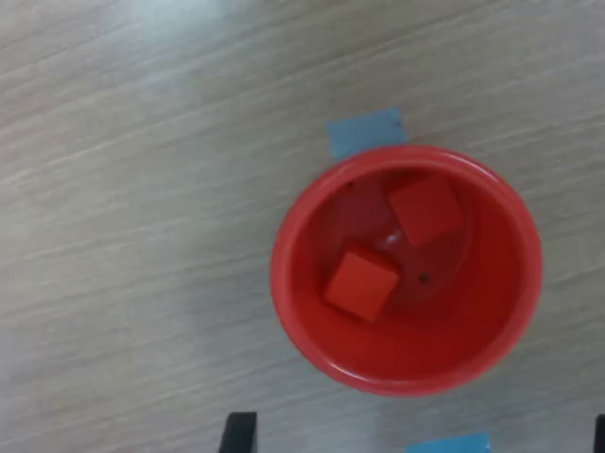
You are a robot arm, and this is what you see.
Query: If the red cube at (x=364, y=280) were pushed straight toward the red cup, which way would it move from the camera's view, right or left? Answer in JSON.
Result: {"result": "right"}
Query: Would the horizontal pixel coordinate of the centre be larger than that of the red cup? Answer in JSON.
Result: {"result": "no"}
